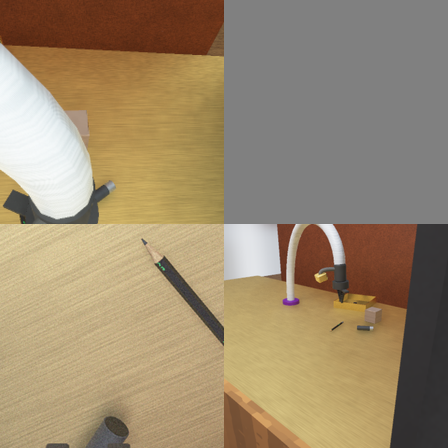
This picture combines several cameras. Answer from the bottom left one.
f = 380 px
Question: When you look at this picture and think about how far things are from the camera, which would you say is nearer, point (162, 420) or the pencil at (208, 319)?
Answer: The nearer one is the pencil at (208, 319).

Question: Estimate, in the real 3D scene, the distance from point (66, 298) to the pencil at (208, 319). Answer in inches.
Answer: About 3.2 in.

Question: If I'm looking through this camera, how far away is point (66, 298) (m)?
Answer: That's 0.218 m.

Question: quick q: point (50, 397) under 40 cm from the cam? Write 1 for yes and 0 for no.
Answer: 1

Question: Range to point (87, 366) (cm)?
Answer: I'd say 23.4 cm.

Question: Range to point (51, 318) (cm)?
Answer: It's 22.3 cm away.

